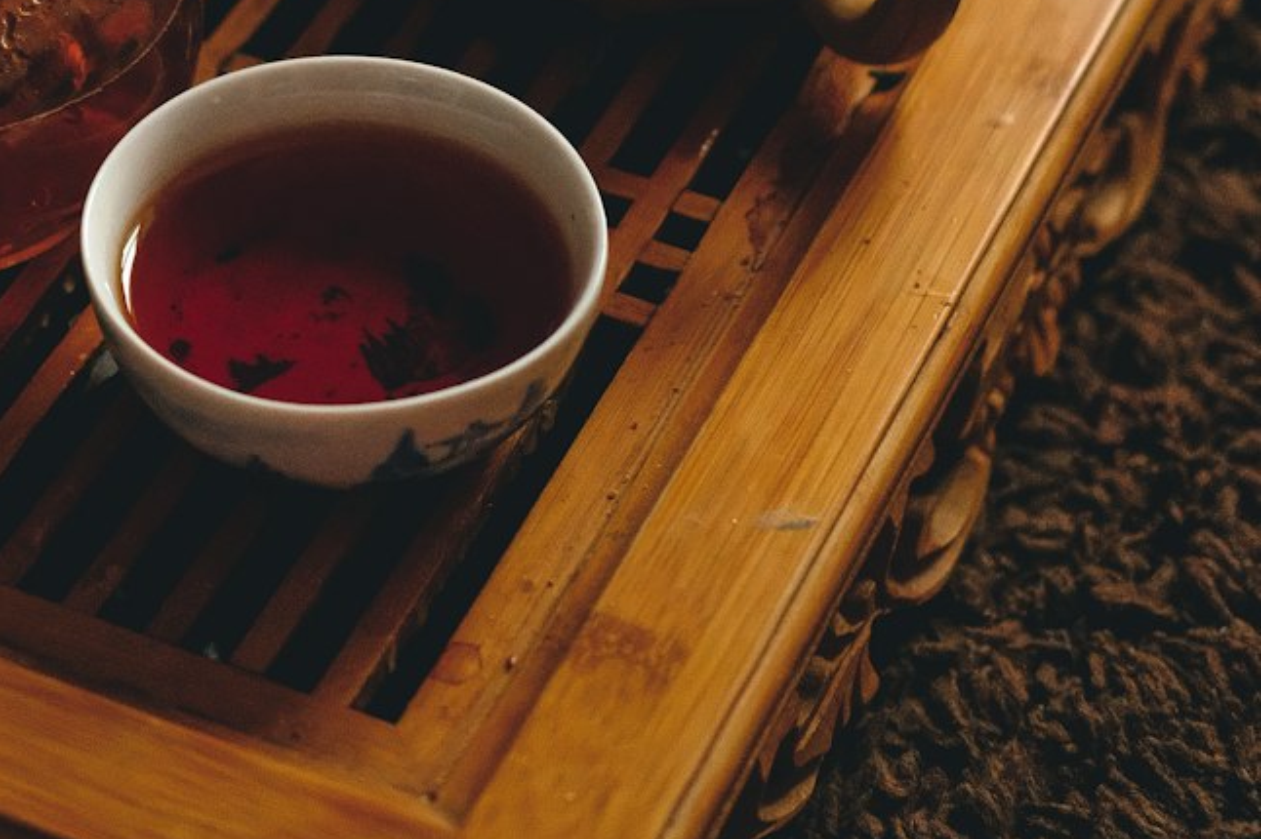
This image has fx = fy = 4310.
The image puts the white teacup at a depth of 26.2 inches.
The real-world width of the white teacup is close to 3.1 inches.
